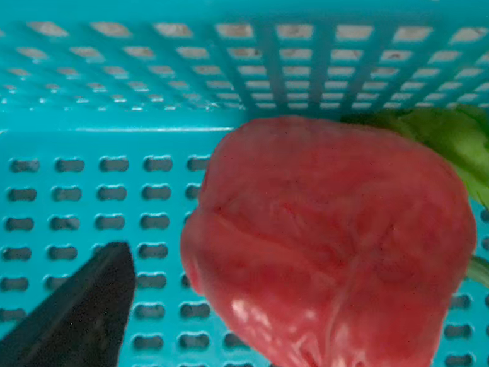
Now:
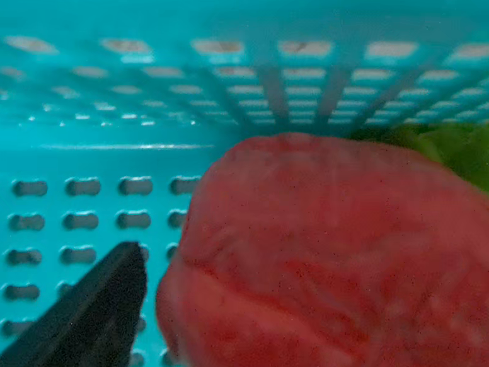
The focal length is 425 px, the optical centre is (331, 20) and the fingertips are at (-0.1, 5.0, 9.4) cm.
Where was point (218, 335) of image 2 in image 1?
[231, 264]
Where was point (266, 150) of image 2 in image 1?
[268, 125]
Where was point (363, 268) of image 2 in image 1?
[342, 210]
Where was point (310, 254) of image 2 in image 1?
[302, 200]
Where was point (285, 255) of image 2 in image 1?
[282, 201]
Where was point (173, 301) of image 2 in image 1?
[195, 239]
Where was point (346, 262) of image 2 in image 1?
[330, 205]
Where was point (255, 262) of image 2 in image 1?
[259, 207]
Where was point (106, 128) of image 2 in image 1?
[136, 112]
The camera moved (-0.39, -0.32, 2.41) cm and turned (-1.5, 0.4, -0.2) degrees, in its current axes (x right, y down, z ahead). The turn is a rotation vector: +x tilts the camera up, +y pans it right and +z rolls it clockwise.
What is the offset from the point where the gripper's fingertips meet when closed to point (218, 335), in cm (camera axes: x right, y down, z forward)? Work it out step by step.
Same point in image 1: (231, 264)
Lens distortion: small
Without the rotation = (231, 264) rotated by (1.5, -0.4, 0.2) degrees = (229, 249)
Parallax in y = 249 - 335 = -86 px
Pixels from centre = 249 - 20 = 229 px
Depth = (focal length * move down - pixels from centre * move ahead) / parallax = (425 * (-0.32) - 229 * 2.41) / (-86) = (-136 - 551.89) / (-86) = -687.89 / (-86) = 8.0 cm
Right of the camera ~ -2.1 cm
Down from the camera ~ 5.6 cm
Offset = (right, down, depth) - fingertips = (-2.1, 5.6, 8.0) - (-0.1, 5.0, 9.4) = (-2.0, 0.6, -1.4) cm
Would the fingertips close on that exact spot? maybe
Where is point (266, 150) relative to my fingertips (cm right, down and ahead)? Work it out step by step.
Same point in image 1: (268, 125)
Lens distortion: small
Without the rotation = (268, 125) rotated by (1.5, -0.4, 0.2) degrees = (265, 113)
Parallax in y = 113 - 150 = -37 px
Pixels from centre = 113 - 20 = 93 px
Depth = (focal length * move down - pixels from centre * move ahead) / parallax = (425 * (-0.32) - 93 * 2.41) / (-37) = (-136 - 224.13) / (-37) = -360.13 / (-37) = 9.7 cm
Right of the camera ~ -1.5 cm
Down from the camera ~ 2.8 cm
Offset = (right, down, depth) - fingertips = (-1.5, 2.8, 9.7) - (-0.1, 5.0, 9.4) = (-1.4, -2.2, 0.3) cm
Would the fingertips close on that exact spot? no
